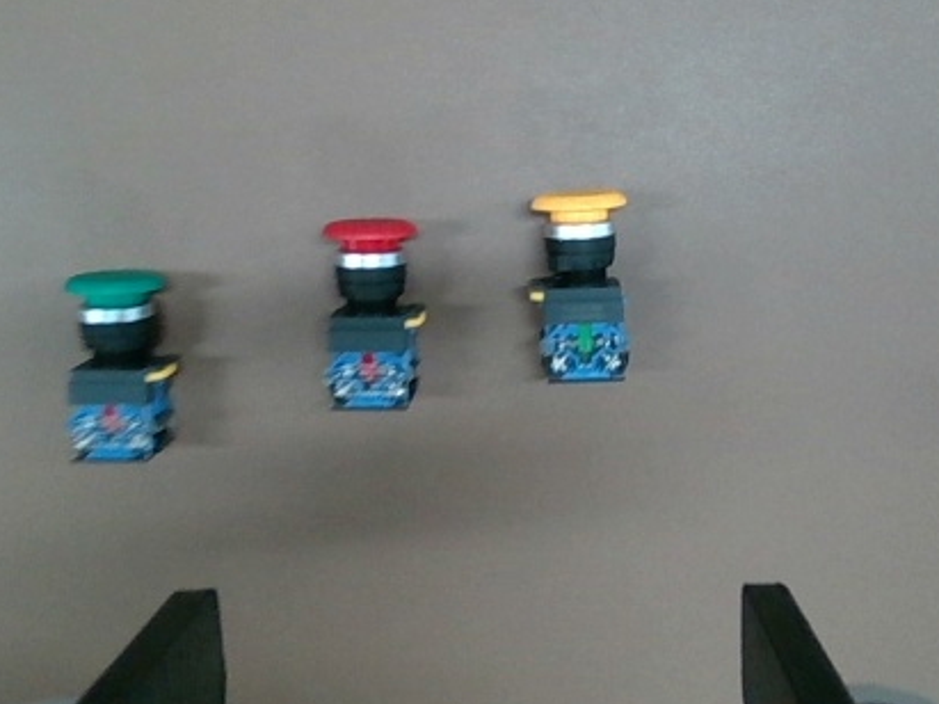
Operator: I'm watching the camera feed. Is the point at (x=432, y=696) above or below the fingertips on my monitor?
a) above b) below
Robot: b
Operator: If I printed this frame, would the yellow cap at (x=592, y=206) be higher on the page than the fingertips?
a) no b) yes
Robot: b
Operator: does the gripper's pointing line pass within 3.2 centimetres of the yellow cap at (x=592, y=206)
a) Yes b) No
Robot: b
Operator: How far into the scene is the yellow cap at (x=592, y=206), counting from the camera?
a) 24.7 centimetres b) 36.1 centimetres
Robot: b
